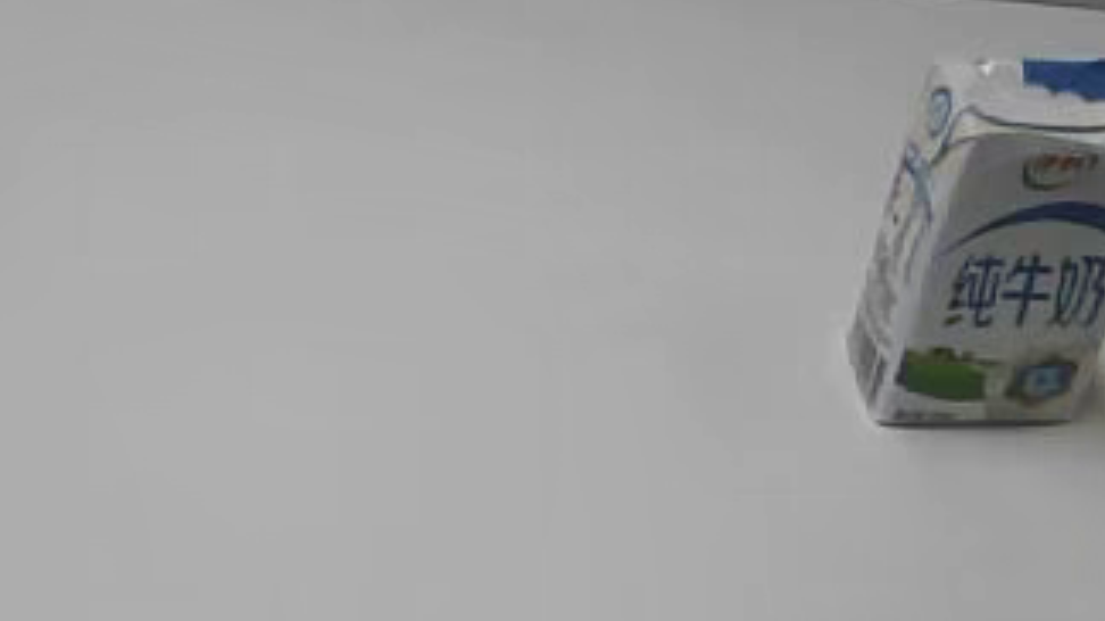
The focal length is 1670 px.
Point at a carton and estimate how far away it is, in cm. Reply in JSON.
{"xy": [1038, 168], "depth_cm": 45.5}
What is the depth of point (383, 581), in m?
0.462
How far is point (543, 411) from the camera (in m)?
0.514
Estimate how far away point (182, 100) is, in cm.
61.2
